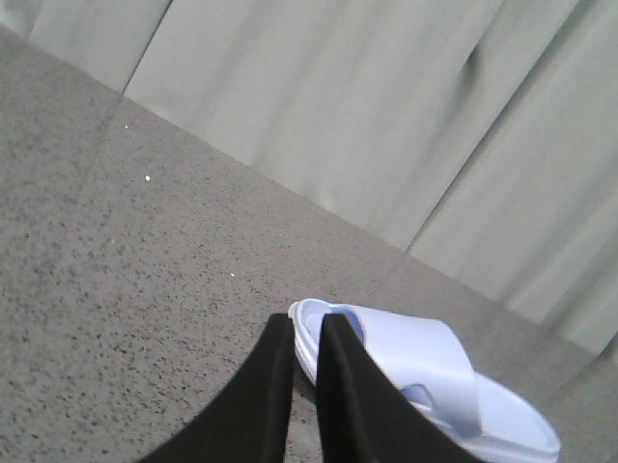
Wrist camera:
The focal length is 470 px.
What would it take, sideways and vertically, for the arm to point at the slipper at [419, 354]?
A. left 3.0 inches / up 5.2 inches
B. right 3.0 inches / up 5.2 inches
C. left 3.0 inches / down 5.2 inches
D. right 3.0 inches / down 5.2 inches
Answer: D
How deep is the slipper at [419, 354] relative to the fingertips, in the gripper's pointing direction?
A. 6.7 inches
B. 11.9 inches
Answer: A
